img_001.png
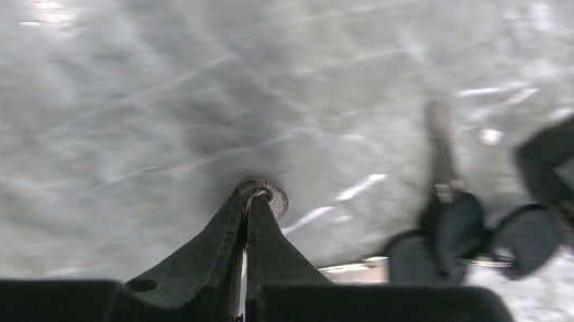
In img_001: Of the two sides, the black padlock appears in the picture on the right.
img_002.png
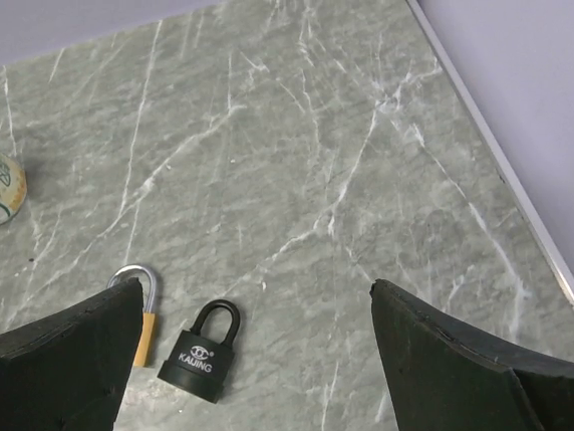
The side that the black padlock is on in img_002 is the left.
